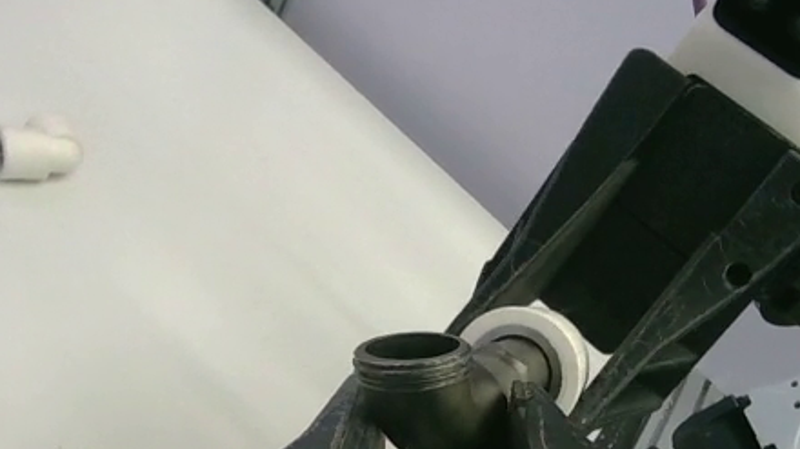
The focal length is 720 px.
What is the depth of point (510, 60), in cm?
85.6
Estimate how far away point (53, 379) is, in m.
0.426
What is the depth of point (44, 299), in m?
0.458
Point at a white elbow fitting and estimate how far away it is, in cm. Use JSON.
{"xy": [31, 153], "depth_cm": 49.4}
